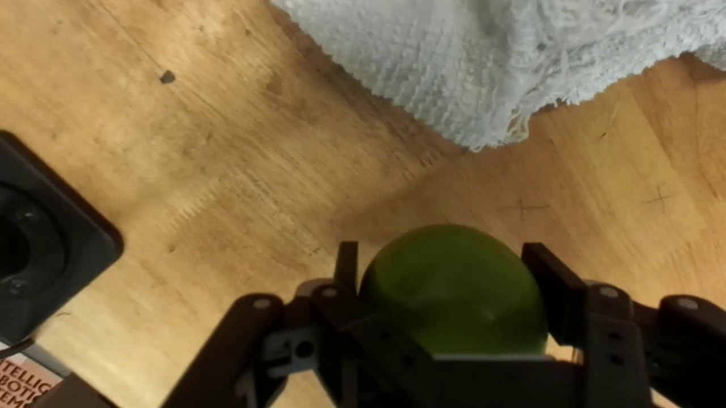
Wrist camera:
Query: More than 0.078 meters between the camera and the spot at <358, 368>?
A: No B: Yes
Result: B
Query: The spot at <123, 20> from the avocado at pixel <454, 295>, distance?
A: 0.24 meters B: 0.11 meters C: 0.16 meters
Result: C
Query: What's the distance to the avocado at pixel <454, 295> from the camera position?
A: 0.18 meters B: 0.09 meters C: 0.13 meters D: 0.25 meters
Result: C
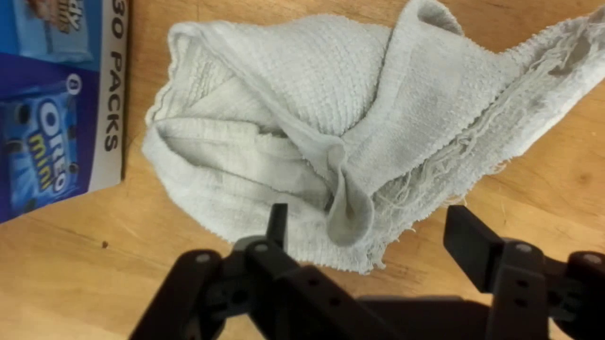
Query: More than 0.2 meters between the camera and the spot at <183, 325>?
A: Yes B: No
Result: B
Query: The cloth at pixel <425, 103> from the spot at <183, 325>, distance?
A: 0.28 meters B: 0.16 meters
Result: B
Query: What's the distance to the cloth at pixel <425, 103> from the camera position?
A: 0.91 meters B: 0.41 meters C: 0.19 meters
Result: C
